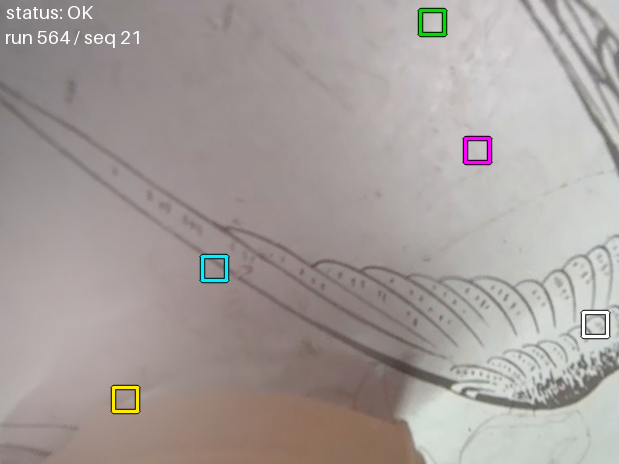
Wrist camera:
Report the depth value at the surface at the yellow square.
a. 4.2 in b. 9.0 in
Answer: a
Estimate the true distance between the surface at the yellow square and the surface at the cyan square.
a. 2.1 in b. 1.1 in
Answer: b
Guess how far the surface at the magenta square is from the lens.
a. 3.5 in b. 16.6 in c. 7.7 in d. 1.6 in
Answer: a
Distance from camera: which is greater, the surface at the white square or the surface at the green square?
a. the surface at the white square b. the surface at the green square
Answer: a
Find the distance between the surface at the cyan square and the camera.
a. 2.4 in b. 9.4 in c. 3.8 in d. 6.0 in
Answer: c
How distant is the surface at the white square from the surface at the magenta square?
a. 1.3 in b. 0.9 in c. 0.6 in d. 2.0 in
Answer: d
